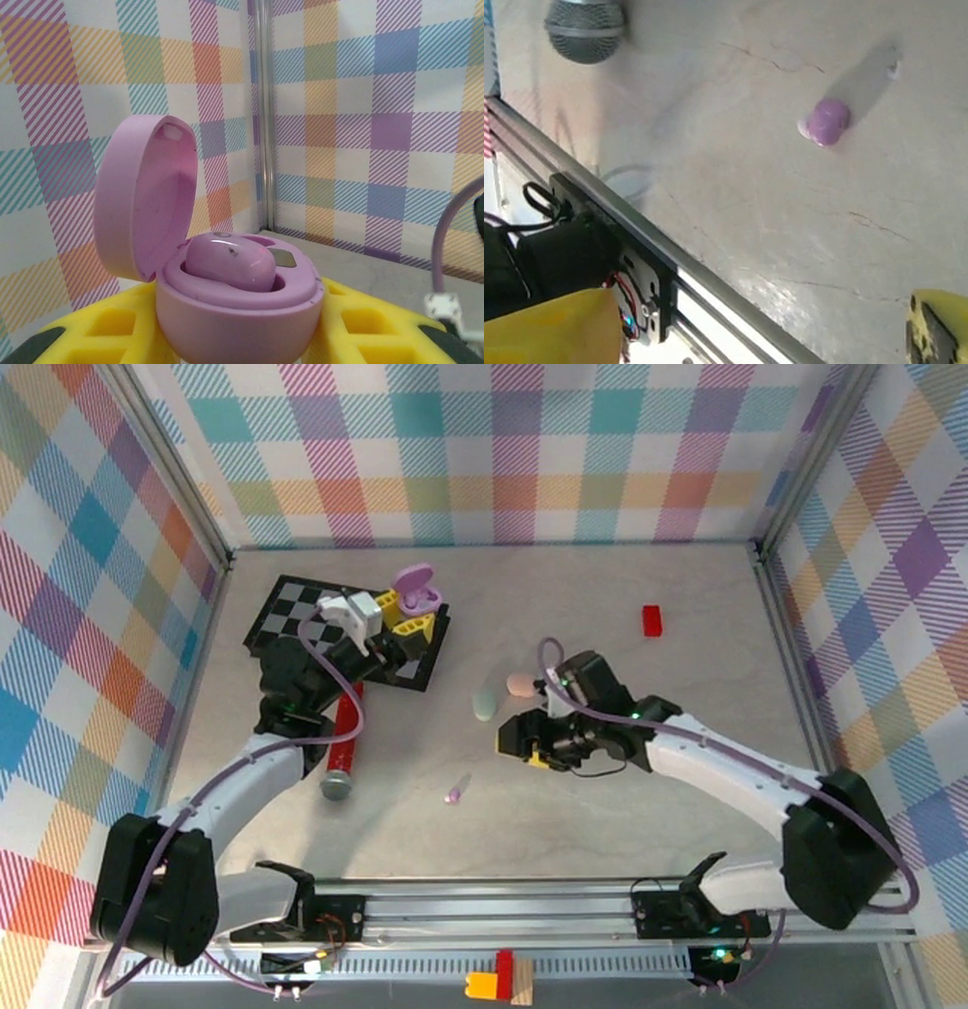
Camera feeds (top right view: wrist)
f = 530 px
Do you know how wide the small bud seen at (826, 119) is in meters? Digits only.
0.021
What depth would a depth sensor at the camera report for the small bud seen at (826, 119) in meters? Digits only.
0.233
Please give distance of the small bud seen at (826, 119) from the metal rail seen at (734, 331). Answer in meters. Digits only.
0.178
